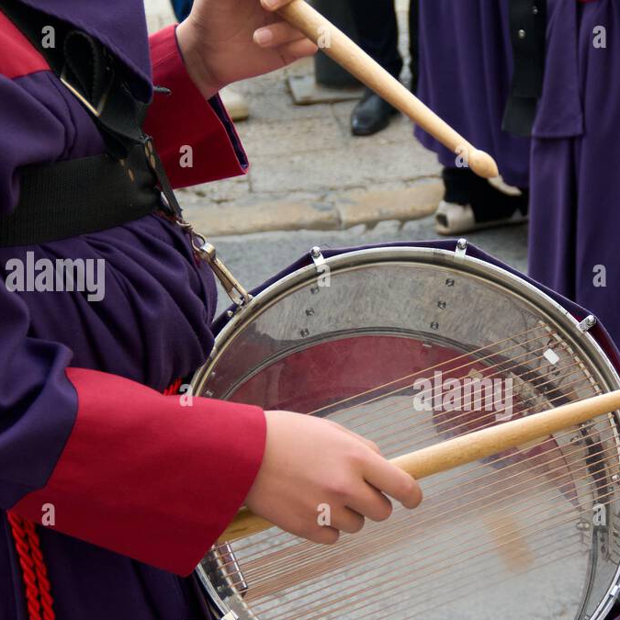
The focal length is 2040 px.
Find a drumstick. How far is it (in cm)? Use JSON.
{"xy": [509, 435], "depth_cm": 141.2}
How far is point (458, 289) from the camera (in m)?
1.587
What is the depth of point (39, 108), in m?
1.343
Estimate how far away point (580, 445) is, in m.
1.626
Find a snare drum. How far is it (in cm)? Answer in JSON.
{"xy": [473, 535], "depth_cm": 161.1}
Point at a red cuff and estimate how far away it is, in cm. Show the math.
Location: (151, 469)
Opposite edges: (14, 508), (263, 456)
Span in the image = sqrt((263 - 14)^2 + (508 - 456)^2) = 254 px
Real span: about 16.8 cm
Distance from the camera = focal length * real span / span in the image = 2040 * 16.8 / 254 = 134.9 cm
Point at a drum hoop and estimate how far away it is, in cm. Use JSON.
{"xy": [570, 334], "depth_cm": 159.0}
